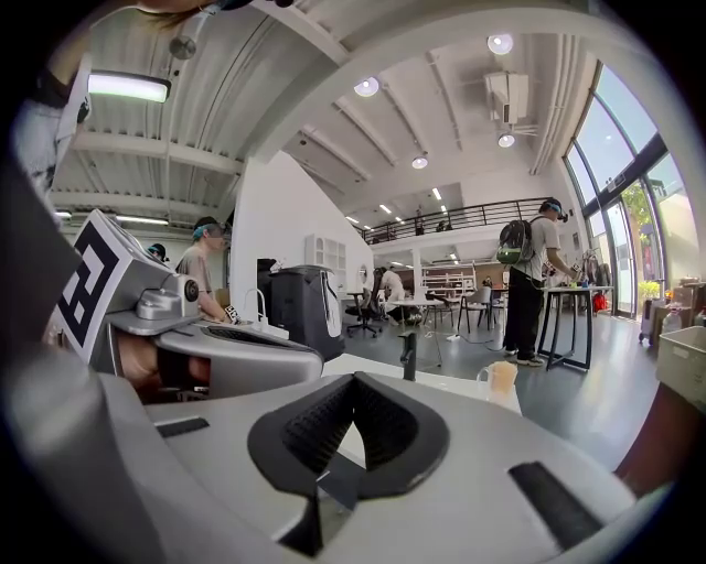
Q: What is the distance between the spot at pixel (293, 235) and the spot at pixel (403, 251), measured point to point? (in m) No need to be exact. Answer in JSON.
A: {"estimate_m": 4.7}
Q: i need the depth for the spot at pixel (355, 166)
(in m) No need to be exact. Answer in JSON.
A: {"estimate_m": 5.8}
Q: I want to know how far the spot at pixel (389, 354) is from the camera. (in m) No need to be exact. Answer in JSON.
A: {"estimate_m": 1.9}
Q: does the camera sit more than 1 m from the spot at pixel (425, 328)
Answer in JSON.
A: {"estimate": true}
Q: I'm trying to figure out if the spot at pixel (293, 235) or the spot at pixel (372, 339) is closer to the camera. Which? Answer in JSON.
A: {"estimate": "spot at pixel (372, 339)"}
Q: What depth does the camera see the spot at pixel (280, 248) at? (in m) No need to be exact. Answer in JSON.
A: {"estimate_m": 2.7}
Q: how far away is the spot at pixel (403, 251) from the camera in this shot
(in m) No need to be exact. Answer in JSON.
A: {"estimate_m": 6.5}
Q: how far between the spot at pixel (280, 248) and the spot at pixel (355, 166)
(in m) No need to be exact. Answer in JSON.
A: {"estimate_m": 5.4}
